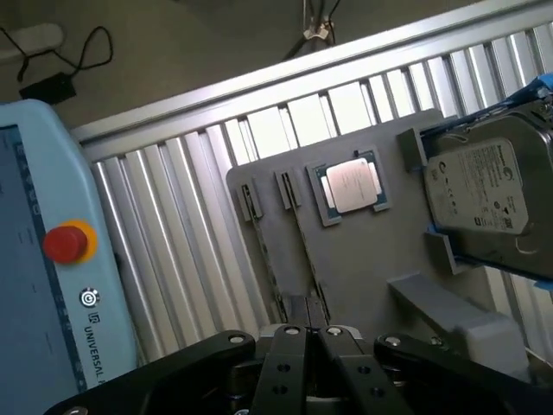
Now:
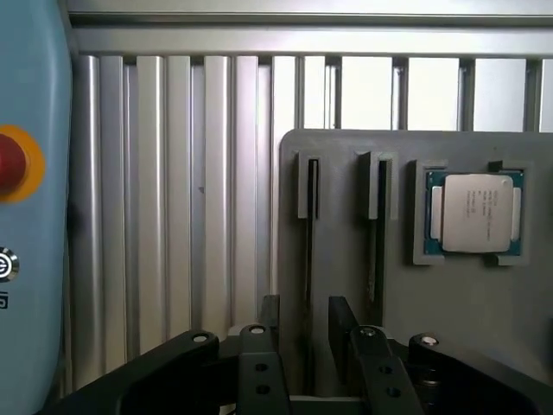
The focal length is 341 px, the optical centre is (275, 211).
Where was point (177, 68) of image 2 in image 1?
[151, 153]
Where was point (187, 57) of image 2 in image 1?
[155, 145]
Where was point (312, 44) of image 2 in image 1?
[224, 113]
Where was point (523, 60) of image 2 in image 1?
[357, 83]
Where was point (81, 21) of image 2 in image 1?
[86, 141]
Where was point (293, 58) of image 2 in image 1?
[218, 125]
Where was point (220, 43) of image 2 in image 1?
[171, 130]
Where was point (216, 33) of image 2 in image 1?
[167, 124]
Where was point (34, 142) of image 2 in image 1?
[87, 224]
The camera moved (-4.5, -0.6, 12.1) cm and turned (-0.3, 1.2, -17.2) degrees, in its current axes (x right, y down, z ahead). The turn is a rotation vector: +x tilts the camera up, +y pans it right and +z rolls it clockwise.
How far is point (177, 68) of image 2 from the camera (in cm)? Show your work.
In image 1: (151, 153)
Lens distortion: small
Without the rotation = (151, 153) rotated by (0.3, -1.2, 17.2) degrees = (166, 115)
Shift in y = 115 - 68 = 47 px
Pixels from centre = 115 - 211 = -96 px
Depth = (focal length * move down - pixels from centre * move ahead) / shift = (341 * (-0.6) - (-96) * 12.1) / 47 = (-204.6 - (-1161.6)) / 47 = 957 / 47 = 20.4 cm
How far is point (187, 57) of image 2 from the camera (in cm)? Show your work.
In image 1: (155, 145)
Lens distortion: small
Without the rotation = (155, 145) rotated by (0.3, -1.2, 17.2) degrees = (172, 109)
Shift in y = 109 - 57 = 52 px
Pixels from centre = 109 - 211 = -102 px
Depth = (focal length * move down - pixels from centre * move ahead) / shift = (341 * (-0.6) - (-102) * 12.1) / 52 = (-204.6 - (-1234.2)) / 52 = 1029.6 / 52 = 19.8 cm
